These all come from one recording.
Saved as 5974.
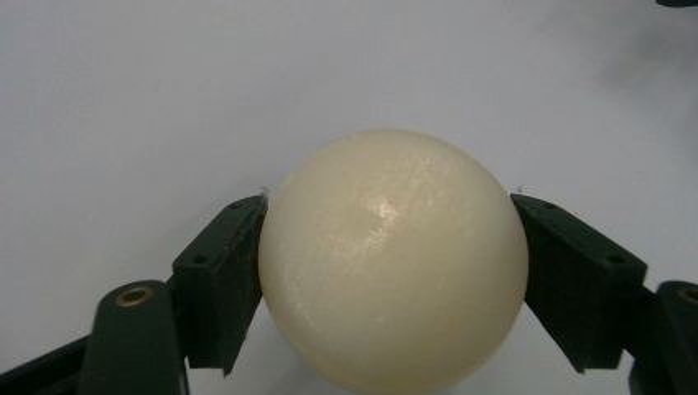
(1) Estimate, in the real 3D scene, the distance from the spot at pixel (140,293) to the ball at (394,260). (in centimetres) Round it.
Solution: 5 centimeters.
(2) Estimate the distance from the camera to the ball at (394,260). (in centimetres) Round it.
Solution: 7 centimeters.
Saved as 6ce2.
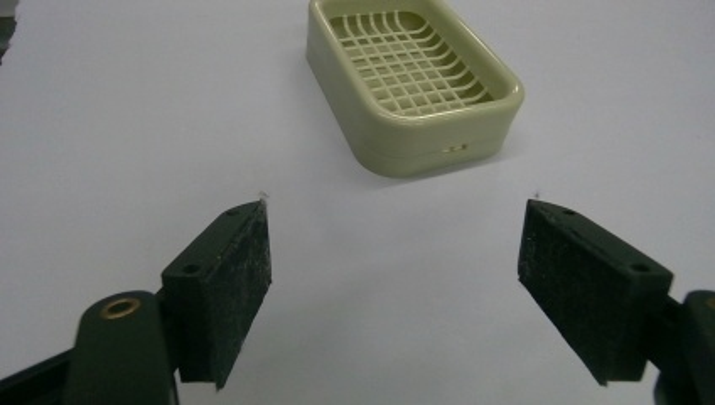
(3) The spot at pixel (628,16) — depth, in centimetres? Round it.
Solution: 31 centimeters.
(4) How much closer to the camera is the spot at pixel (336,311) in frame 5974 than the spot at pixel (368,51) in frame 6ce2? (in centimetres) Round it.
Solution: 15 centimeters.
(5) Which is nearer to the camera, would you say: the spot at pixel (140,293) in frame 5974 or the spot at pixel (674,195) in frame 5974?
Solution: The spot at pixel (140,293) in frame 5974.
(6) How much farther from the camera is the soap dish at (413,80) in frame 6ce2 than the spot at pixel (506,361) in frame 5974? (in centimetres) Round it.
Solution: 6 centimeters.
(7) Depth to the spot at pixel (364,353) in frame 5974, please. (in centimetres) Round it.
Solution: 7 centimeters.
